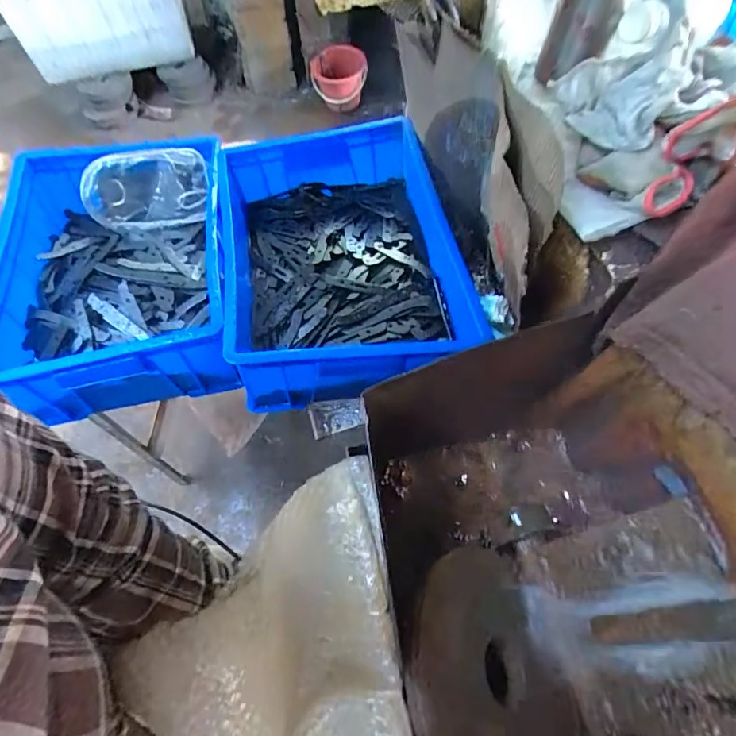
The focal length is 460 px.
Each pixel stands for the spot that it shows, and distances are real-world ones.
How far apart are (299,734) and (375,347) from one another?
0.359 meters

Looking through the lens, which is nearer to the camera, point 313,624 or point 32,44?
point 313,624

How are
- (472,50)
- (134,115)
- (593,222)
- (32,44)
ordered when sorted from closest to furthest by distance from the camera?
(593,222) → (472,50) → (32,44) → (134,115)

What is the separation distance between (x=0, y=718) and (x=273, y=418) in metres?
1.124

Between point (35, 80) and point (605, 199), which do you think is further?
point (35, 80)

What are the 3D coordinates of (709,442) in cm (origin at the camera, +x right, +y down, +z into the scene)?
(22.5, 4.9, 31.7)

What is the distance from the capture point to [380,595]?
429 mm

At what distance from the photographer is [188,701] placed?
33.6cm

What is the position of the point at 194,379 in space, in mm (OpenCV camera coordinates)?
(-226, 15, 590)

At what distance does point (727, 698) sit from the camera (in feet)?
1.074

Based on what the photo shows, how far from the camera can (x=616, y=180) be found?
41.1 centimetres

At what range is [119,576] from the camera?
32.1cm

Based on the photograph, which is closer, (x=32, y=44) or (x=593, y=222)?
(x=593, y=222)

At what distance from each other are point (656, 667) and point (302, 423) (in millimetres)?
1004

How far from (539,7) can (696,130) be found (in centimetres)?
20.6

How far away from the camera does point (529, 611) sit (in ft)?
1.425

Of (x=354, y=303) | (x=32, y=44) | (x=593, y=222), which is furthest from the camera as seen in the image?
(x=32, y=44)

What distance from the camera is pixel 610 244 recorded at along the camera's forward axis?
41.3 cm

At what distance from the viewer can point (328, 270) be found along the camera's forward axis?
2.138 feet

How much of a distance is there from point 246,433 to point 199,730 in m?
0.801

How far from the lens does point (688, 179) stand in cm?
39.2

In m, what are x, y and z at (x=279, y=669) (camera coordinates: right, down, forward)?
(-0.085, 0.283, 0.436)

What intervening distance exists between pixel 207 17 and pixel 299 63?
0.562 meters
